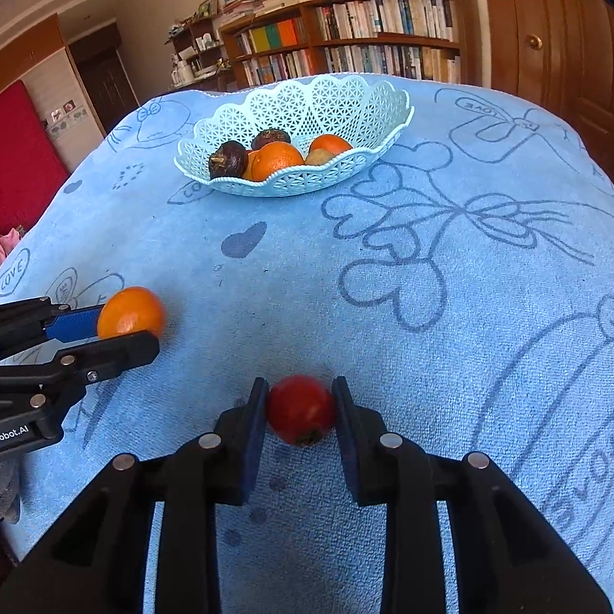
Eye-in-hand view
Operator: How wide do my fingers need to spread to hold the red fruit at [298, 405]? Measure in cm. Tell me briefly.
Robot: To fit around the red fruit at [298, 405], the fingers should spread 2.9cm.
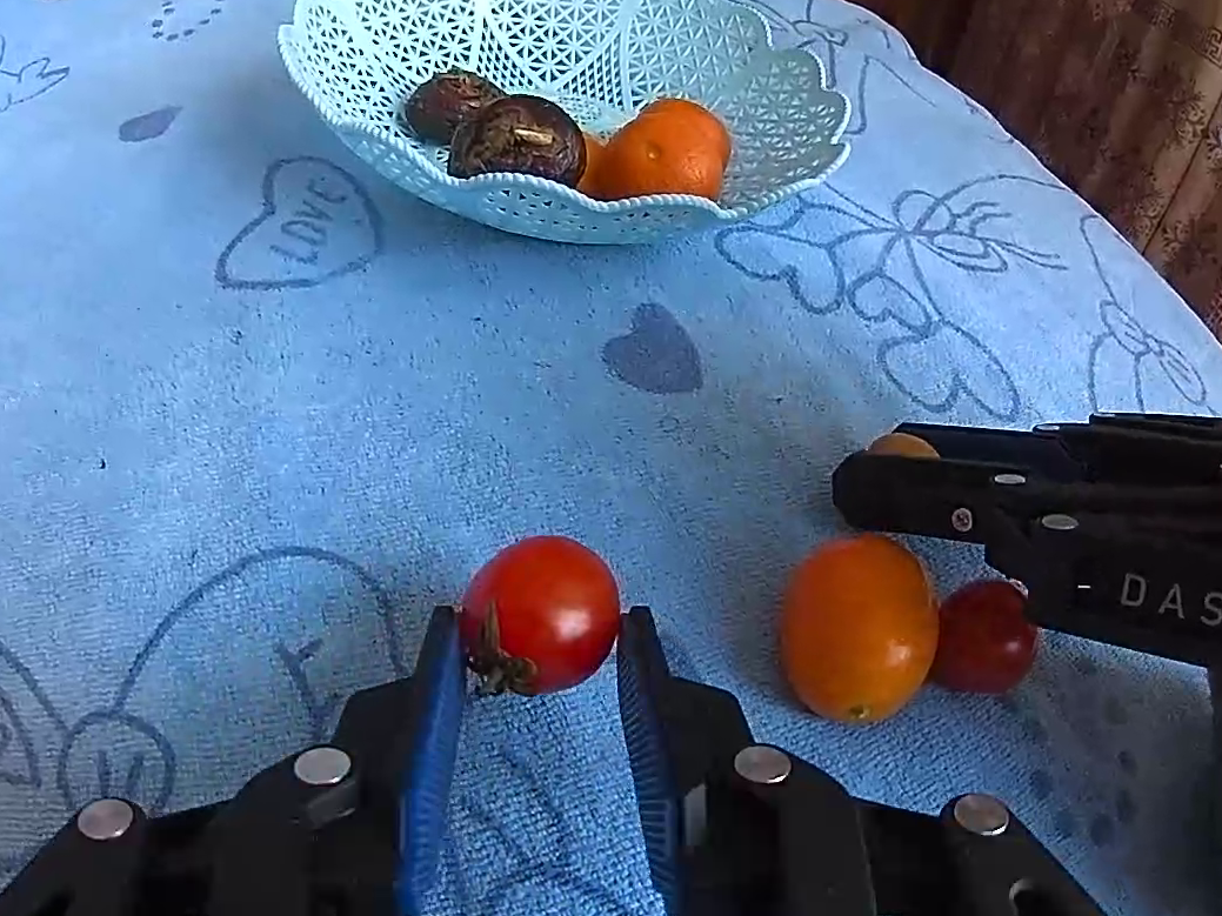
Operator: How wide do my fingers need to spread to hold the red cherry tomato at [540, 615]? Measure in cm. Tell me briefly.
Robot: To fit around the red cherry tomato at [540, 615], the fingers should spread 2.6cm.
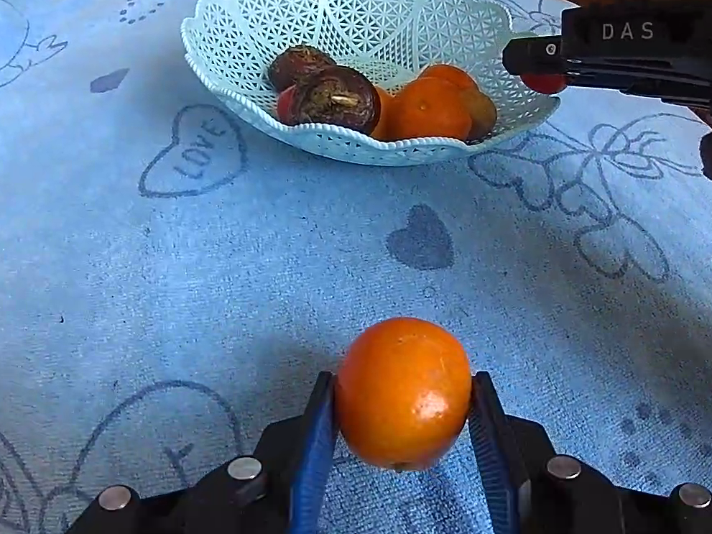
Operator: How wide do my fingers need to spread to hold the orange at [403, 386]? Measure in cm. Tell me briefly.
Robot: To fit around the orange at [403, 386], the fingers should spread 3.5cm.
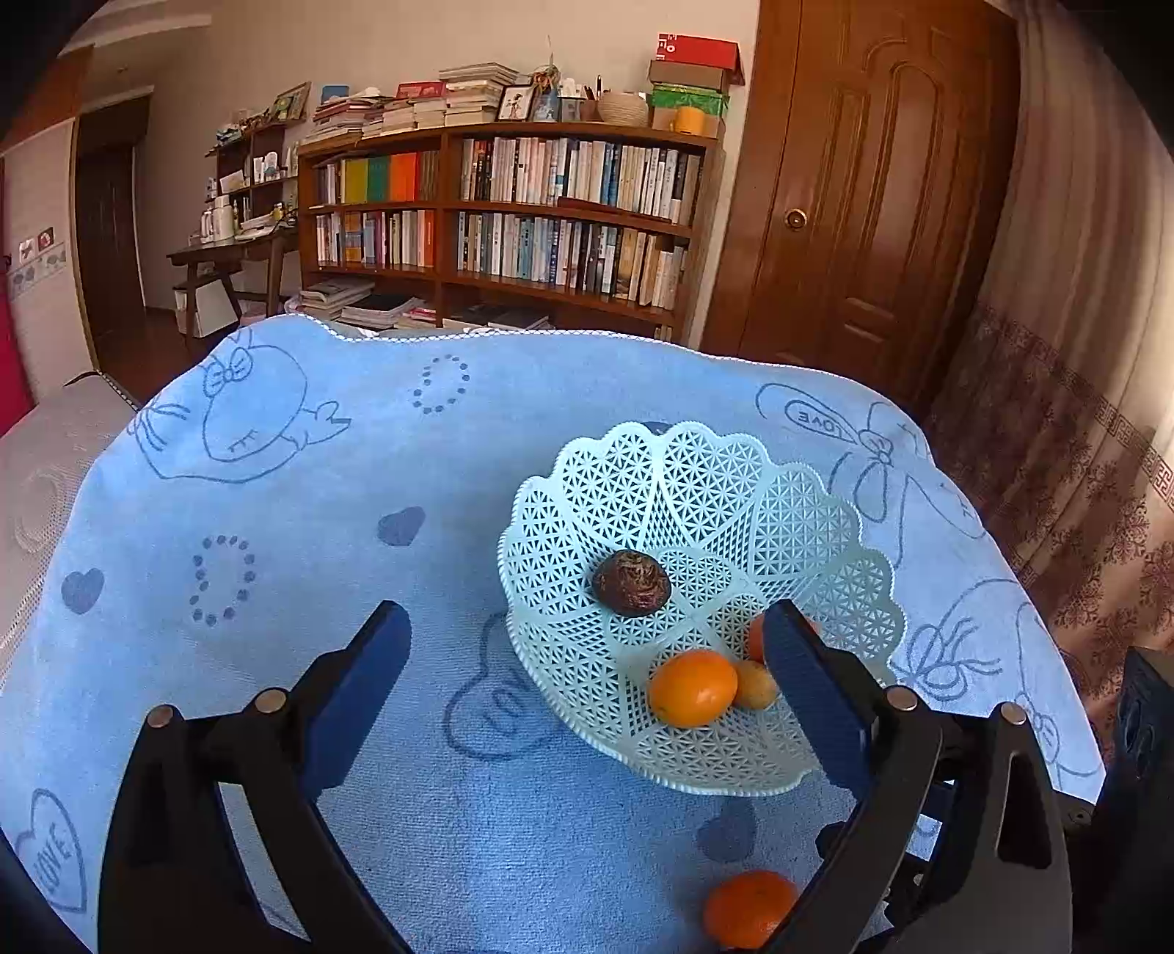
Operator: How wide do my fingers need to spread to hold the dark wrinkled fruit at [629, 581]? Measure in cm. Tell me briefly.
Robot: To fit around the dark wrinkled fruit at [629, 581], the fingers should spread 3.9cm.
